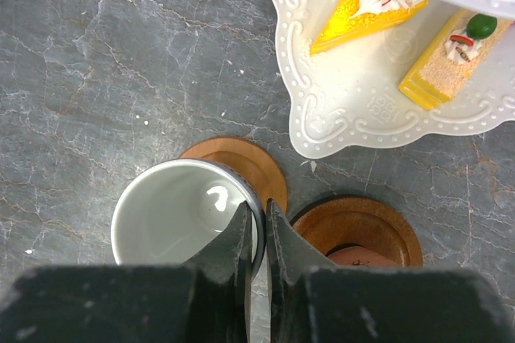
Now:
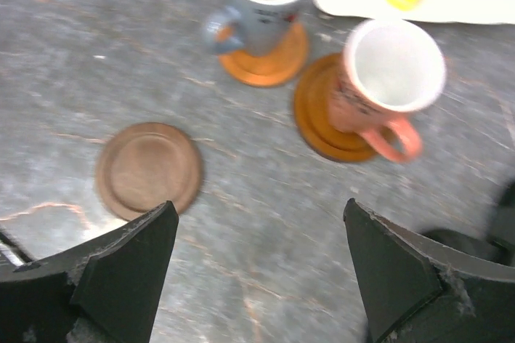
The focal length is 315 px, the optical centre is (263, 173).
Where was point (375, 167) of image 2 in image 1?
hidden
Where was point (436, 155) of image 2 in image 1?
hidden
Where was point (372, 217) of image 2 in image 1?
on the gripper
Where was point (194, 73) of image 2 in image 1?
hidden
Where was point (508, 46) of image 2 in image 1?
out of view
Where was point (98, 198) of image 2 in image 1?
out of view
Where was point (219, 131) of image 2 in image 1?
hidden
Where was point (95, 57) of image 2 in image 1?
[24, 252]
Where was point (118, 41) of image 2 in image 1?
[45, 227]
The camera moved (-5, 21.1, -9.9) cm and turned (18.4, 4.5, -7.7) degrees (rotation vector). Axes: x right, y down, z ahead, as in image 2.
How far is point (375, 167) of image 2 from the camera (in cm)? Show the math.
In image 1: hidden, so can't triangulate
Estimated depth ≈ 30.0 cm
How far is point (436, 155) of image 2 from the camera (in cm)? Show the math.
In image 1: hidden, so can't triangulate
Estimated depth ≈ 30.9 cm
